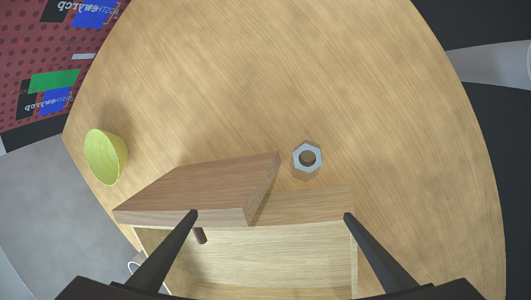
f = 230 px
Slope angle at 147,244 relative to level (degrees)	90°
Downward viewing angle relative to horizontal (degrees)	67°
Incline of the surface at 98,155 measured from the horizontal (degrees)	61°
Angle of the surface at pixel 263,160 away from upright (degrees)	0°
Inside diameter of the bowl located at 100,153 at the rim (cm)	12 cm
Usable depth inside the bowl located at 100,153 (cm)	5 cm
